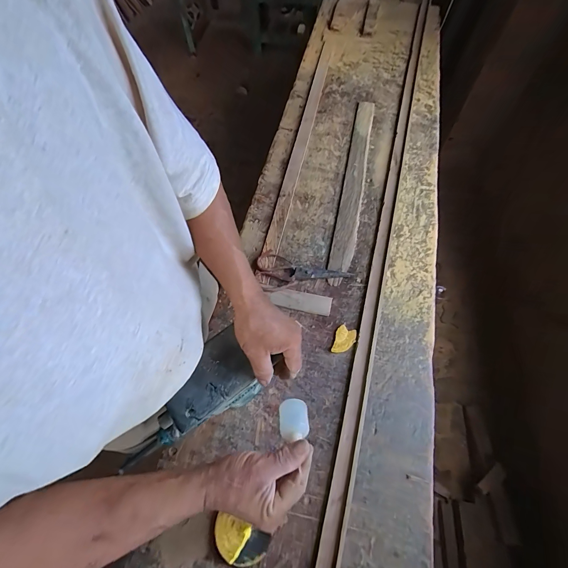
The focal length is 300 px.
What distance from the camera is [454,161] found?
1.60 metres

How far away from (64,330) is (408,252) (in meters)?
0.69

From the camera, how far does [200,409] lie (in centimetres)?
42.1

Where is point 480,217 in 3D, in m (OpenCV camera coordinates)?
(0.953, -0.323, 1.451)

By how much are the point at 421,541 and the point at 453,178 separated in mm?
1637

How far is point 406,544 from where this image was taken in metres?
0.48

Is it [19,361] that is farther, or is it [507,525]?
[507,525]

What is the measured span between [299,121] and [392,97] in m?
0.32

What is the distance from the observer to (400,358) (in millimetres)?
607

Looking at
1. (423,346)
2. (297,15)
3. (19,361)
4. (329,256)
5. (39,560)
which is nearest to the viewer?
(19,361)

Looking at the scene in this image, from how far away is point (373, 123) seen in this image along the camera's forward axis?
0.90 m

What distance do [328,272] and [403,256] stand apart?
0.625ft

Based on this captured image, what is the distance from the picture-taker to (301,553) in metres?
0.47

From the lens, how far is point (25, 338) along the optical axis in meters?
0.18

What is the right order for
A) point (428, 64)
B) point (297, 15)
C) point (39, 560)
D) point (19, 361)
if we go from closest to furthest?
1. point (19, 361)
2. point (39, 560)
3. point (428, 64)
4. point (297, 15)

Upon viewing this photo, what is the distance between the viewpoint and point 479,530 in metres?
0.98

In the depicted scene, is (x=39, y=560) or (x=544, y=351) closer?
(x=39, y=560)

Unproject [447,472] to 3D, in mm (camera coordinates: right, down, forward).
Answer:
(607, 701, 1114)

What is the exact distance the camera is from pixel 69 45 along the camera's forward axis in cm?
18.2

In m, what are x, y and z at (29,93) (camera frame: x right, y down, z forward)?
(-0.135, -0.101, 0.159)

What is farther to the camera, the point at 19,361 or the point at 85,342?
the point at 85,342

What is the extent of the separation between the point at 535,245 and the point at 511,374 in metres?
0.53

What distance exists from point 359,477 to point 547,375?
1028 mm
